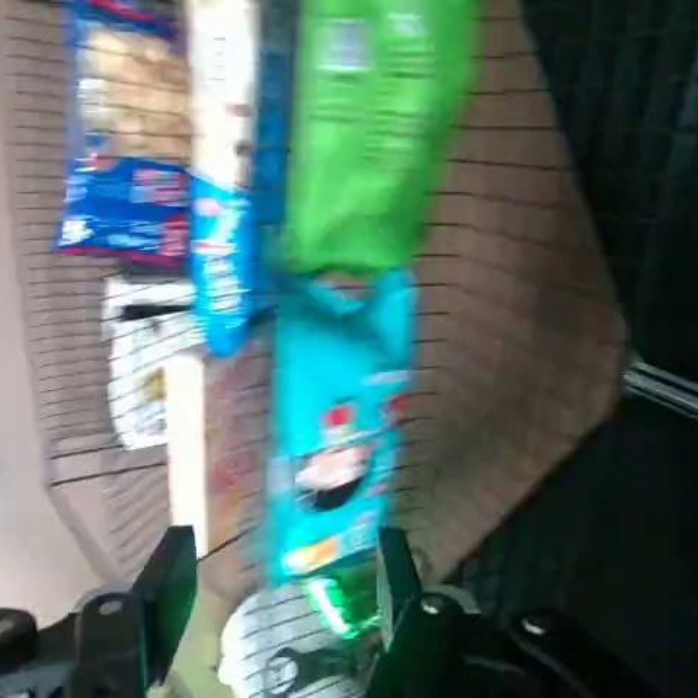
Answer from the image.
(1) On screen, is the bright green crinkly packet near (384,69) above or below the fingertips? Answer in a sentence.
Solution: In the photo, the bright green crinkly packet near (384,69) is above the fingertips.
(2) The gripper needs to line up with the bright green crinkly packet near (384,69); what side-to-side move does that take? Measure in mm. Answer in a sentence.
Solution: The lateral move that lines the hand up with the bright green crinkly packet near (384,69) is 27 mm to the right.
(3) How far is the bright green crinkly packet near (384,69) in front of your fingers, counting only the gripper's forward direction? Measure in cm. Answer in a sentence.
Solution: The axial distance from the jaws to the bright green crinkly packet near (384,69) is 2.5 cm.
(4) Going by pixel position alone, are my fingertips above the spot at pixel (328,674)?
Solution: Yes.
